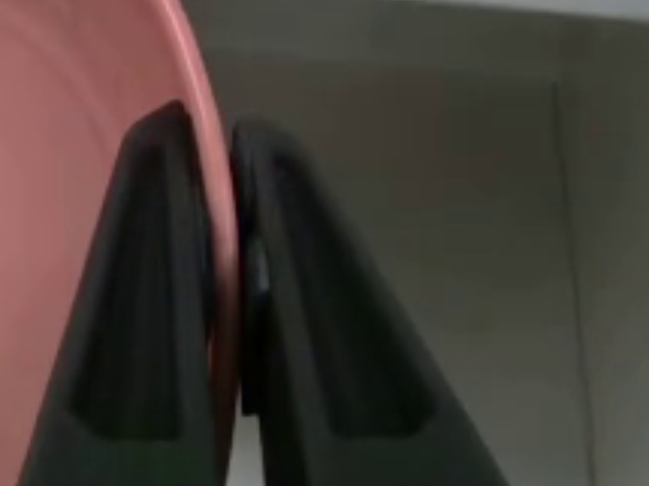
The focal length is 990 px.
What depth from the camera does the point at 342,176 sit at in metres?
0.649

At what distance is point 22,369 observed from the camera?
140 mm

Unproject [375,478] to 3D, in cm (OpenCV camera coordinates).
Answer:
(0.3, 1.8, 7.9)

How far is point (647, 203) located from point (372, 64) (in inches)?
12.85

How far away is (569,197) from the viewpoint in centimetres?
63.3

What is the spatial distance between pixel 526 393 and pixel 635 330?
3.39 inches

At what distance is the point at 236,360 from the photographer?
0.335 ft

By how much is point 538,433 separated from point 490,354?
5.1 cm

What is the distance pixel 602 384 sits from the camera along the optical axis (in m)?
0.502

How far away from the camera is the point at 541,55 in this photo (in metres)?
0.746

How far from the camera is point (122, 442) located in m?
0.079

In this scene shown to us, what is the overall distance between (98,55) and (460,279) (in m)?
0.464

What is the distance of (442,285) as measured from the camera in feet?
1.907

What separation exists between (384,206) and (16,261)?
49.3cm

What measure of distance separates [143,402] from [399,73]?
2.206ft

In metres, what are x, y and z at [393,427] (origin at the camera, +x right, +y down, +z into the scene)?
(0.005, 0.016, 0.087)

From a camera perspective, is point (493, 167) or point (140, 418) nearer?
point (140, 418)

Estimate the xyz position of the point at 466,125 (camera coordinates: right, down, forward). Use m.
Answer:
(0.093, -0.081, 0.692)

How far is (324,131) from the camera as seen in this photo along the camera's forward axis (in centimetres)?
68.1
